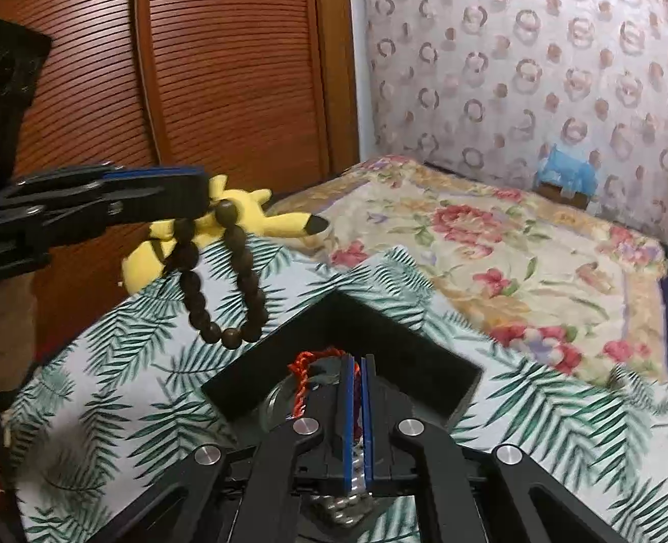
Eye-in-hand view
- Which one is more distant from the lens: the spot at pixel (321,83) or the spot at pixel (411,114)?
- Comparing the spot at pixel (411,114) and the spot at pixel (321,83), the more distant object is the spot at pixel (411,114).
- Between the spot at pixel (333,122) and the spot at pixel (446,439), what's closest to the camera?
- Between the spot at pixel (333,122) and the spot at pixel (446,439), the one that comes first in depth is the spot at pixel (446,439).
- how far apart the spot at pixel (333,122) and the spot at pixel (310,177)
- The distance of the spot at pixel (333,122) from the spot at pixel (310,177) is about 0.28 m.
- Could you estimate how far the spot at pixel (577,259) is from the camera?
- From the viewpoint of this photo, the spot at pixel (577,259) is 0.75 m away.
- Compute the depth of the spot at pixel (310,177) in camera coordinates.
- The distance between the camera and the spot at pixel (310,177) comes out to 1.33 m.
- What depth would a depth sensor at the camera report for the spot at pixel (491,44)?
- The camera is separated from the spot at pixel (491,44) by 1.29 m.
